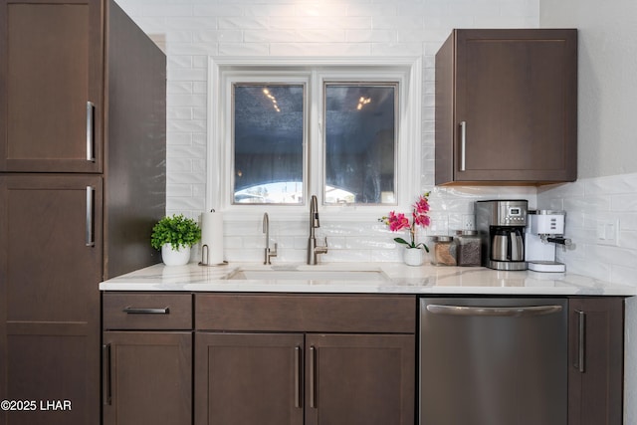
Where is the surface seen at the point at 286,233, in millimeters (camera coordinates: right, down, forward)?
(-191, 124, 2303)

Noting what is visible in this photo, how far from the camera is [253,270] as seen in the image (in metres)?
2.10

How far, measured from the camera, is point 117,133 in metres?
1.76

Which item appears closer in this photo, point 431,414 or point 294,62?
point 431,414

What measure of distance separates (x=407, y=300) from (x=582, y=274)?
92 cm

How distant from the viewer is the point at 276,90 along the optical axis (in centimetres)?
239

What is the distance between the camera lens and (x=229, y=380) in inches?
64.1

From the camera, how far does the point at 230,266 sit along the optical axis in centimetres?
214

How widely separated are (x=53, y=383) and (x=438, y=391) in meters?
1.63

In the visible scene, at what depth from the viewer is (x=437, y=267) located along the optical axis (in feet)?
7.02

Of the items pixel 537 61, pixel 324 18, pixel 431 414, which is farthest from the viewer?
pixel 324 18

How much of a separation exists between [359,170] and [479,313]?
111cm

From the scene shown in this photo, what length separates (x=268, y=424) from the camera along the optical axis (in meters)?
1.63

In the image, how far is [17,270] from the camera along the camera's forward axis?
1.66m

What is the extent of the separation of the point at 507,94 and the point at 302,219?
1256 mm

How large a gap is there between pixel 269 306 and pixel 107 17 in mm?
1422

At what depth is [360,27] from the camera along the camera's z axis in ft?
7.45

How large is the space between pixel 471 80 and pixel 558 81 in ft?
1.36

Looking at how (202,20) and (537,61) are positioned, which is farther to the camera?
(202,20)

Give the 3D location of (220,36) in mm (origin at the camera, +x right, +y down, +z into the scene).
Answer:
(-578, -1038, 2293)

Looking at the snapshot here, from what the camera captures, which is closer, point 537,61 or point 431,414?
point 431,414

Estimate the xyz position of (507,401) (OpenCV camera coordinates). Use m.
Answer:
(0.77, 0.77, 1.58)

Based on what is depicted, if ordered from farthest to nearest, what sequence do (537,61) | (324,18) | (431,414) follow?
1. (324,18)
2. (537,61)
3. (431,414)
